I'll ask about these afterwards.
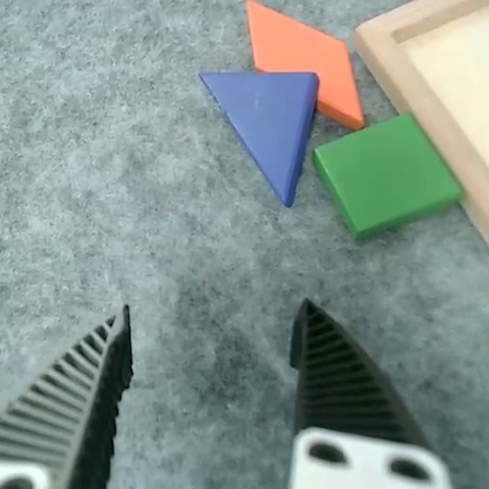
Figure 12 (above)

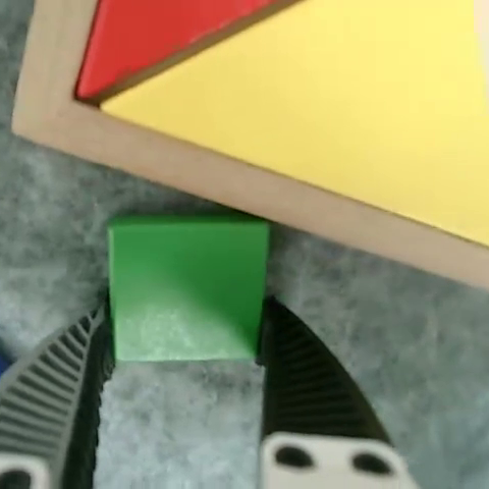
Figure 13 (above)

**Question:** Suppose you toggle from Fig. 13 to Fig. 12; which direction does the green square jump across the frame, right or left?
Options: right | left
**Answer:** right

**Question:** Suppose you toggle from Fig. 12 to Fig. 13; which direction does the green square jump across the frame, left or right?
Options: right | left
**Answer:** left

